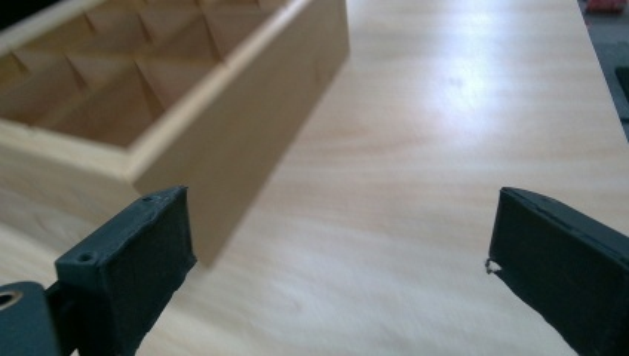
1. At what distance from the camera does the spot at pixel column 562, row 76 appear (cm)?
23.0 cm
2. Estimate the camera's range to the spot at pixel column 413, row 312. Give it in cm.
14.6 cm
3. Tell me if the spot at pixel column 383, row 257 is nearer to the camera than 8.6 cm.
Nope
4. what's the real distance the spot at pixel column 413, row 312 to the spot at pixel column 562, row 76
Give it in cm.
20.8 cm
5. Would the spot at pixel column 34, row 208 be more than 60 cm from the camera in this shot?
Nope
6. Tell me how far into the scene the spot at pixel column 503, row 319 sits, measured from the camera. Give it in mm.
138 mm
